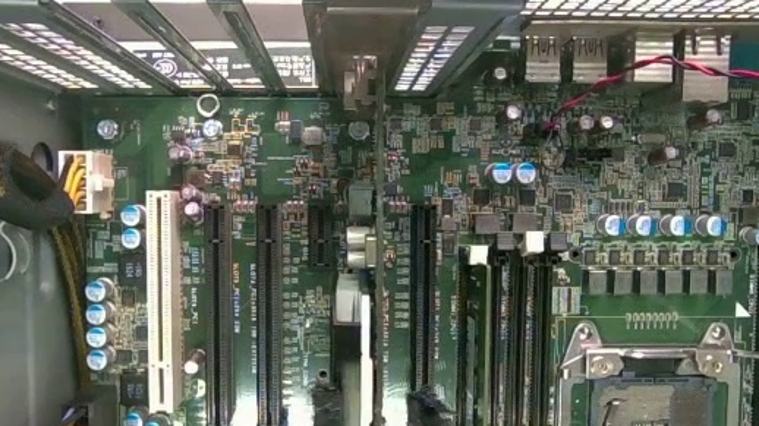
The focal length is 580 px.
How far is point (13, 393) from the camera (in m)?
0.195
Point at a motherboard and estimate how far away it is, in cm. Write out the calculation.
Location: (318, 270)
Opposite edges: (92, 319), (758, 303)
Size in the image = √((758 - 92)² + (319 - 303)²) = 666 px
Actual size ≈ 27.0 cm
Depth = focal length · actual size / size in the image = 580 · 27.0 / 666 = 23.5 cm
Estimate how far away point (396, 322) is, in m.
0.233
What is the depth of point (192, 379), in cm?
23.2
